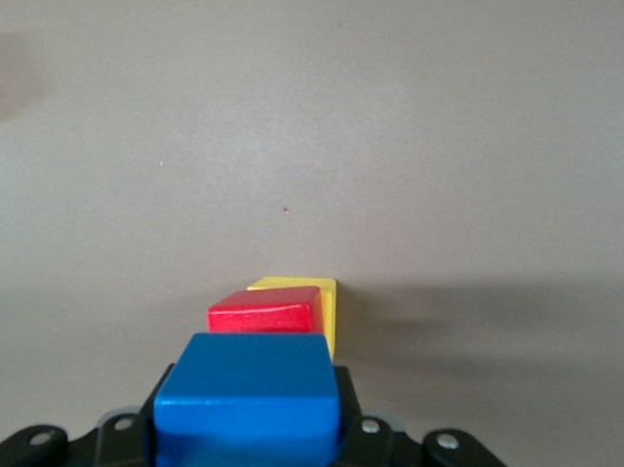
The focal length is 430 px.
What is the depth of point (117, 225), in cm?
31.0
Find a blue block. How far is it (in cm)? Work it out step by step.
Pixel: (246, 405)
Endpoints: (154, 415), (339, 415)
Span in the image = 339 - 154 = 185 px
Physical span ≈ 4.8 cm
Depth = focal length * physical span / span in the image = 430 * 4.8 / 185 = 11.2 cm
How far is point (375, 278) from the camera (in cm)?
28.1
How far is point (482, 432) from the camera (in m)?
0.274
